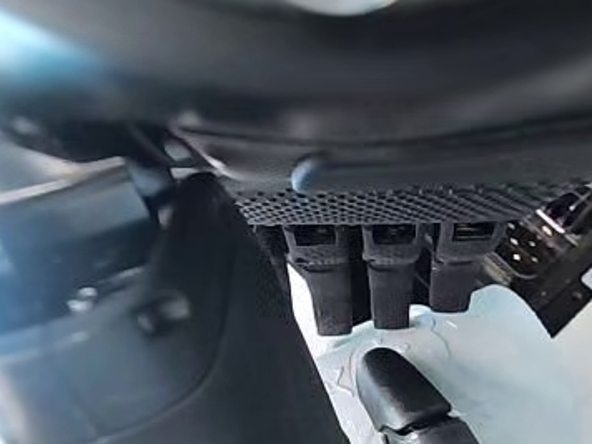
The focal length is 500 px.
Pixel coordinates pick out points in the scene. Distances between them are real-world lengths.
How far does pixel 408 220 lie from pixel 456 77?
49mm

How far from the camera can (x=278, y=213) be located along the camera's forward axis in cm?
9.4

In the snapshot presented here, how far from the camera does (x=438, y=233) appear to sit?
0.131m

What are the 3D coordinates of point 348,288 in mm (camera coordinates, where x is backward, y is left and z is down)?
(-152, -16, 20)

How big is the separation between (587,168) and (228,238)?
45 millimetres

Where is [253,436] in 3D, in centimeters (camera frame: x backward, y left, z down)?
(-5.8, 0.5, 2.6)

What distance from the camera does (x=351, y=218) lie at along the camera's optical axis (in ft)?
0.309

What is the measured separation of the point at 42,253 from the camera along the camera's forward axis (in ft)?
0.171

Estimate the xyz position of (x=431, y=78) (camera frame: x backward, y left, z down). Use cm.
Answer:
(-5.0, -1.3, -1.4)

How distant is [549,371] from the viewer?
0.529ft

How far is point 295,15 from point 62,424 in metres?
0.044

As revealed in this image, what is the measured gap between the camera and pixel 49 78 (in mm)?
51

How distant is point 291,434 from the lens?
0.063 meters

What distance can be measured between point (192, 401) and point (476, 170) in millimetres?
43

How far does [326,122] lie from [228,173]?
15 mm

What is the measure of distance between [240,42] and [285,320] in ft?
0.113

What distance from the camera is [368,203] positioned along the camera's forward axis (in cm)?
9.0

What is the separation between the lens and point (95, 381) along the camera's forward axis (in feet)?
0.164
